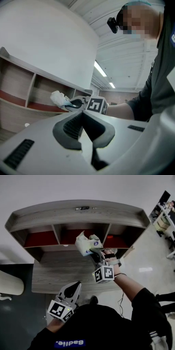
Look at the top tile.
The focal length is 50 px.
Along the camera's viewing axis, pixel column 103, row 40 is 1.28 meters out.
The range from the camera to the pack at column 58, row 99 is 0.22 meters.
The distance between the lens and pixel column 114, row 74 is 2.98 meters.
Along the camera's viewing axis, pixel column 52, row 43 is 0.35 meters out.
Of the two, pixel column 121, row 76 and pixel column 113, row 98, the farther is pixel column 113, row 98.
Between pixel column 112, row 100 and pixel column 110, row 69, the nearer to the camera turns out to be pixel column 110, row 69.
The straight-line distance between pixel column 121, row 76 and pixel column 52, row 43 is 3.60 meters.
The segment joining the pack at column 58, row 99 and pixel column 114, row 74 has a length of 3.40 meters.
